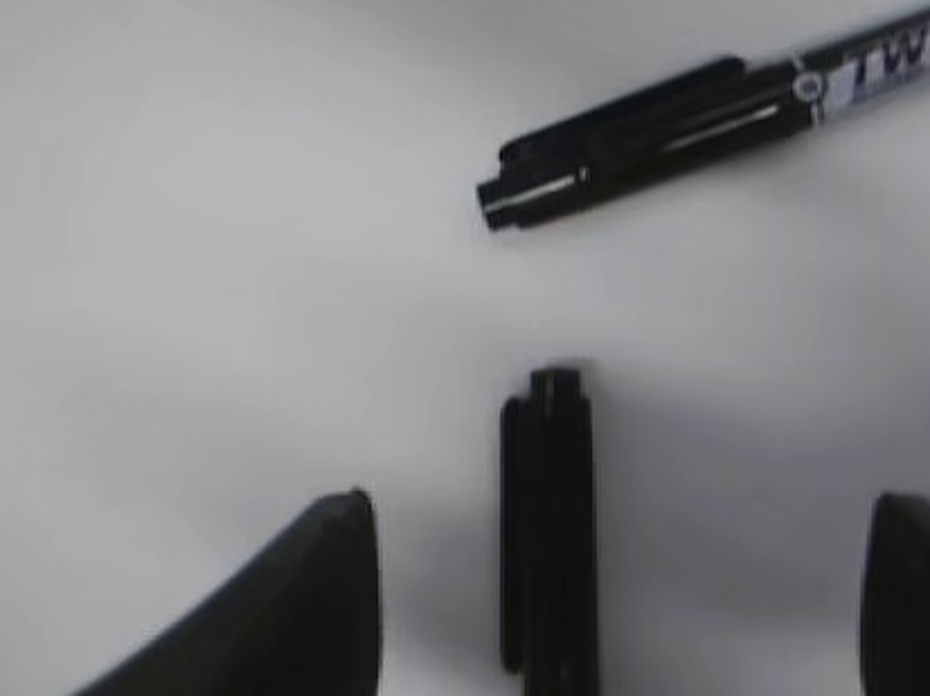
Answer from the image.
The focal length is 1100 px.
(1) The black pen at (550,514): still ahead of the fingertips after they advance 2.3 centimetres in the direction they face?
Solution: Yes.
(2) Could you tell me how far to the left or right the black pen at (550,514) is from the fingers? (in cm)
Solution: Something like 0.9 centimetres to the left.
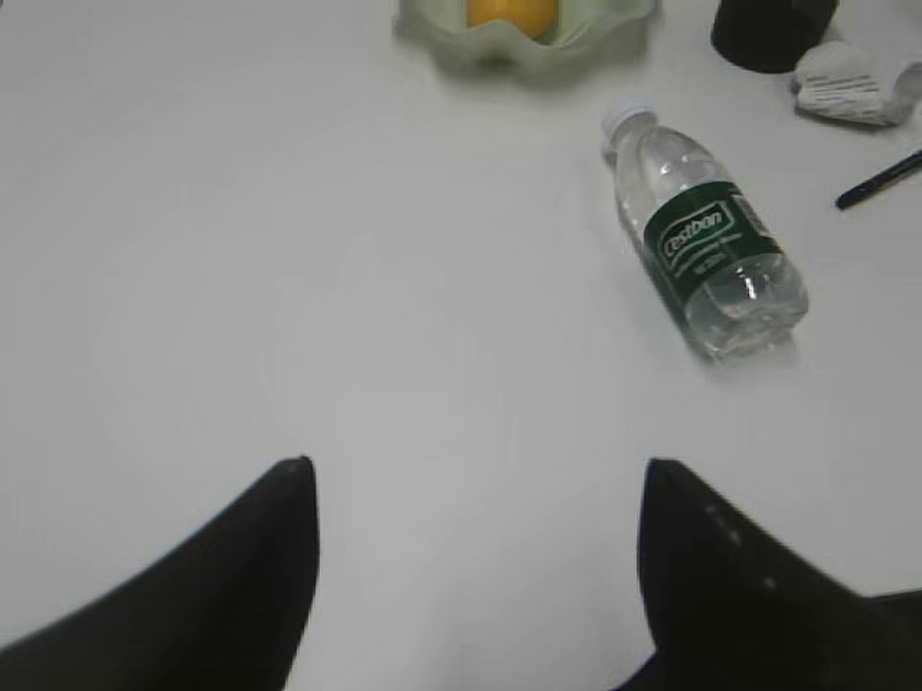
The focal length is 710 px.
(3) The bottle: still ahead of the fingertips after they advance 60 centimetres in the direction they face?
Solution: No.
(4) Could you tell me how far to the left or right the bottle is from the fingers? (in cm)
Solution: Something like 13.3 centimetres to the right.
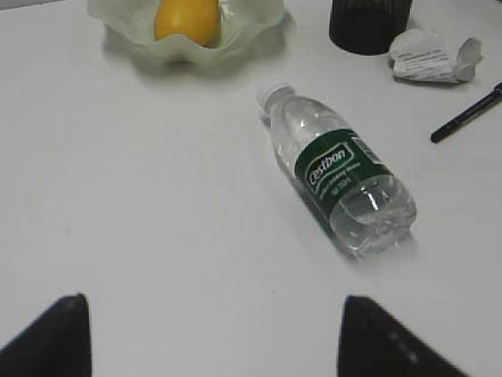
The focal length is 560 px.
(5) The bottle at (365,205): still ahead of the fingertips after they advance 35 centimetres in the direction they face?
Solution: No.
(6) Could you tell me how far to the left or right the bottle is from the fingers? (in cm)
Solution: Something like 11.2 centimetres to the right.
